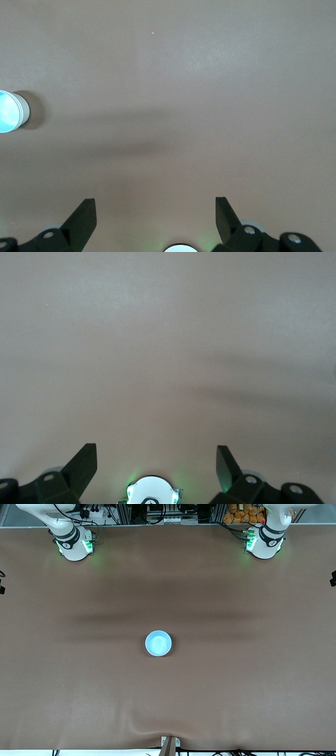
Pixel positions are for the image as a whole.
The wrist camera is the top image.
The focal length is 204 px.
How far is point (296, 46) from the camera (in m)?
0.546
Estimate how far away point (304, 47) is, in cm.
54.5
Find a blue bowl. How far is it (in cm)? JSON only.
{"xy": [8, 111], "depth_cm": 60.1}
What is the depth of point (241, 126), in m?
0.599
